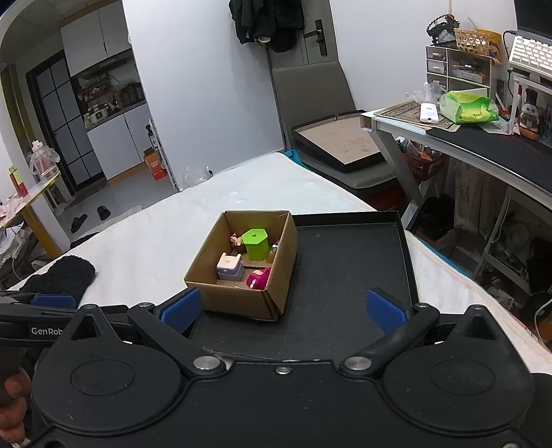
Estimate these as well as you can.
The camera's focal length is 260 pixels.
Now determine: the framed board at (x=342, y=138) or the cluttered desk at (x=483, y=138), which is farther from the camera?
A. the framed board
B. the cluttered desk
A. the framed board
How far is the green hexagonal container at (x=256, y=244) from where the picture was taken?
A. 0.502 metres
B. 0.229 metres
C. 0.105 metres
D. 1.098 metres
A. 0.502 metres
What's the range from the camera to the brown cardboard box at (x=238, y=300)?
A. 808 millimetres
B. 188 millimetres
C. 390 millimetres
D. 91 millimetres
C. 390 millimetres
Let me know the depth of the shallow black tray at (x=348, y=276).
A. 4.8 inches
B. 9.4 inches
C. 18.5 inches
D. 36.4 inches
C. 18.5 inches
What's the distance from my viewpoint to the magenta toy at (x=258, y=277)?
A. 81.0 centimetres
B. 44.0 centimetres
B. 44.0 centimetres
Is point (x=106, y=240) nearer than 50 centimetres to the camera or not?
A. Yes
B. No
B. No
